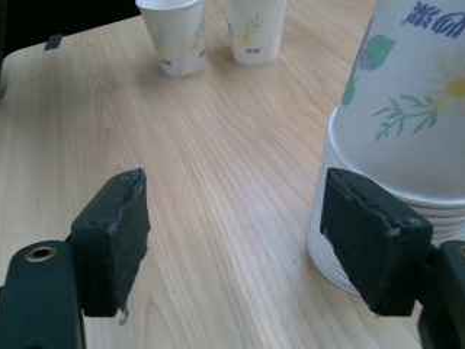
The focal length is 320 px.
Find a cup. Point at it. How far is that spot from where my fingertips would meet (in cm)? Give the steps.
Where the fingertips would meet: at (234, 198), depth ≈ 11.2 cm
Cup: at (255, 15), depth ≈ 31.4 cm
Forward = object depth − fingertip depth = 31.4 − 11.2 = 20.2 cm
Right of the fingertips ≈ 3.7 cm
Down from the fingertips ≈ -16.8 cm
Straight-line distance = √(forward² + right² + down²) = √(20.2² + 3.7² + (-16.8)²) = 26.5 cm
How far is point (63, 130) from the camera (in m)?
0.326
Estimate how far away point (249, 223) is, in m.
0.224
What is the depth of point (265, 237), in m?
0.215
